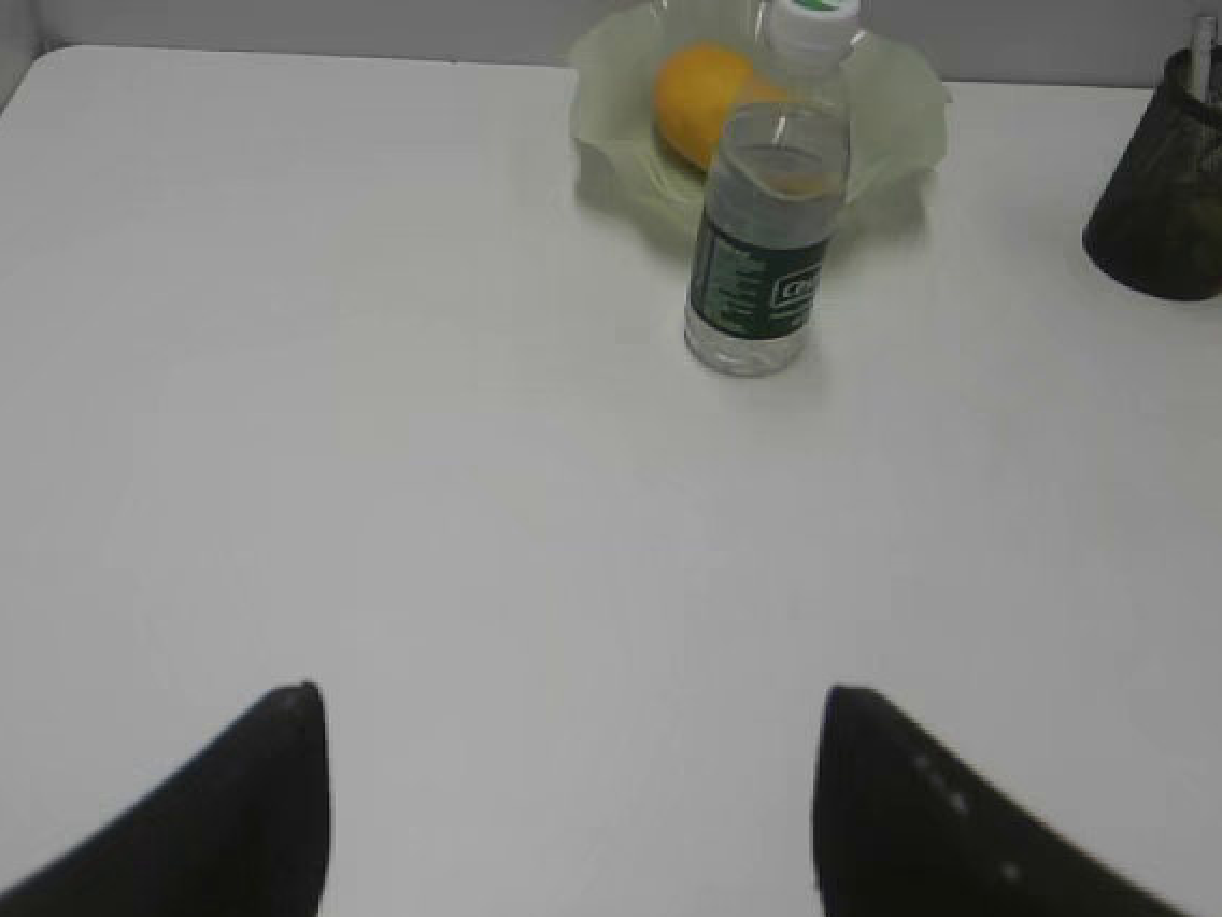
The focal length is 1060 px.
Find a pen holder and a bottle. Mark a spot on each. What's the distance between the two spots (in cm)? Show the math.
Pen holder: at (1160, 231), depth ≈ 54.2 cm
Bottle: at (777, 171), depth ≈ 43.4 cm
Offset in the image plane ≈ 21.7 cm
Depth offset = 54.2 - 43.4 = 10.8 cm
Distance = √(offset in the image plane² + depth offset²) = √(21.7² + 10.8²) = 24.2 cm
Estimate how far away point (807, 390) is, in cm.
50.5
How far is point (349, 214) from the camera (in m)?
0.583
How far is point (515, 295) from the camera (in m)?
0.543
